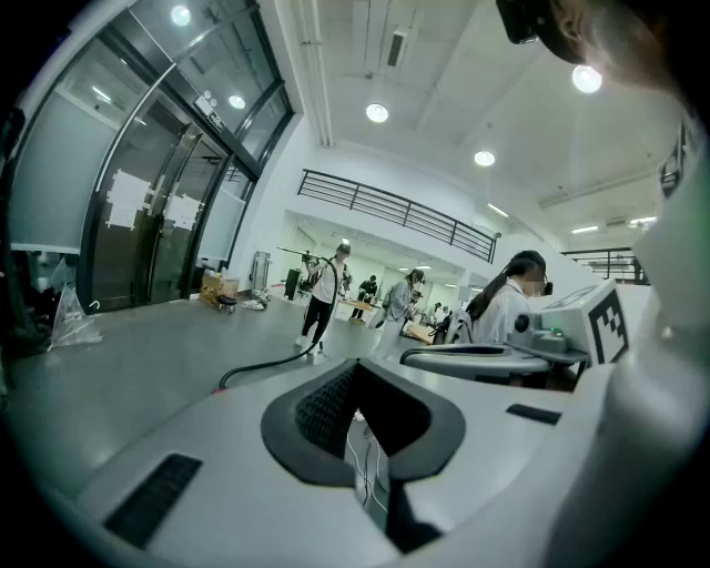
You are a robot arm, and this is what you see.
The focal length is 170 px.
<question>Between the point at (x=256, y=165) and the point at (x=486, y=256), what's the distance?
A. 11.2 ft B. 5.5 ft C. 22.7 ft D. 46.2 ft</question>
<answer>C</answer>
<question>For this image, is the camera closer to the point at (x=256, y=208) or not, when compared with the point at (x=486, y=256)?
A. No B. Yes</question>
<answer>B</answer>
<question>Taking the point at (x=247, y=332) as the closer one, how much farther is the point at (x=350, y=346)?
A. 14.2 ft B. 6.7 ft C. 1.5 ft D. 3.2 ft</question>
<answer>D</answer>
